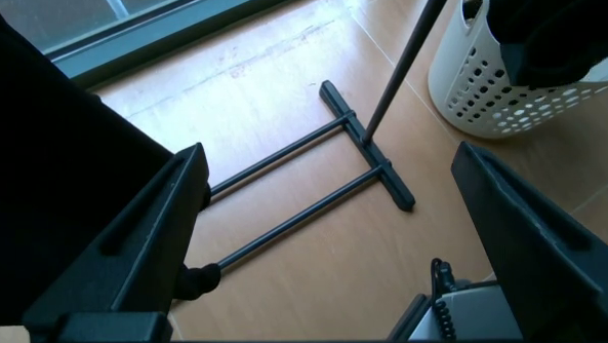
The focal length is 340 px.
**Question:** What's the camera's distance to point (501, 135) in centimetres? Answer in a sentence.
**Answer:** The depth is 84.1 centimetres.

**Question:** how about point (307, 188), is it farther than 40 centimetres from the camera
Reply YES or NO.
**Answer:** YES

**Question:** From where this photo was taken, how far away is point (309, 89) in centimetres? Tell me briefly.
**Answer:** Around 92.3 centimetres.

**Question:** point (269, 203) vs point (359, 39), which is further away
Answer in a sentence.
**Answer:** My answer is point (359, 39).

